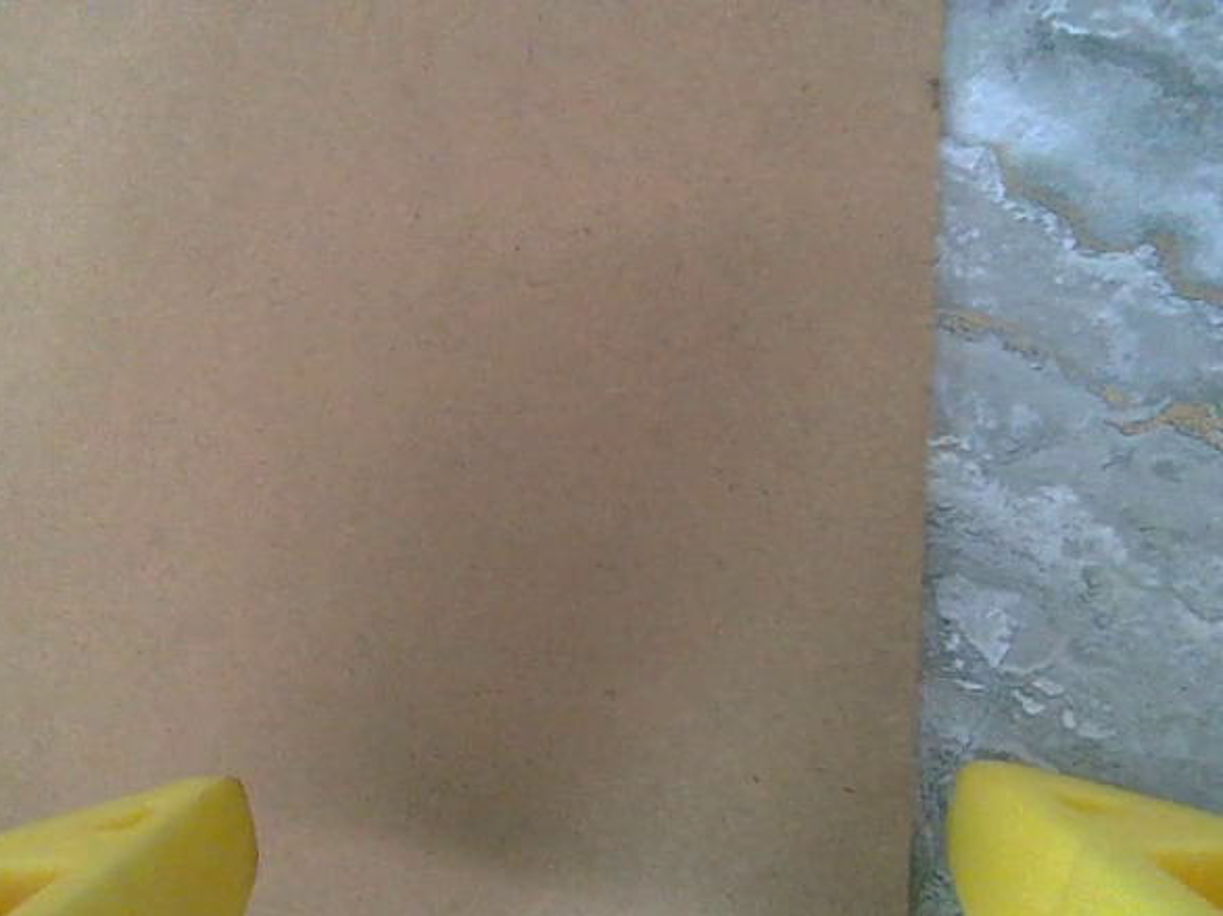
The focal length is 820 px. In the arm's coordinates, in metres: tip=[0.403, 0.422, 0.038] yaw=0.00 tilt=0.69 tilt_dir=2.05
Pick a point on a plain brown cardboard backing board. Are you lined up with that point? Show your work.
Plain brown cardboard backing board: at (424, 405)
Spot straight below the gripper: (637, 787)
Offset right in the image ≈ -0.031 m
Offset up in the image ≈ 0.054 m
Image right, in the arm's axes = (cos(yaw), sin(yaw)) = (cos(0.00), sin(0.00)) = (1.000, 0.000)
Image up, in the arm's axes = (-sin(yaw), cos(yaw)) = (0.000, 1.000)
Move = offset right · image right + offset up · image up = -0.031 · (1.000, 0.000) + 0.054 · (0.000, 1.000) = (-0.031, 0.054) m
Goal = tip + move = (0.403, 0.422) + (-0.031, 0.054) = (0.372, 0.476) m
Distance to move = √((-0.031)² + 0.054²) = 0.062 m
Lined up (within 0.02 m)? 0.062 ≥ 0.02, so no
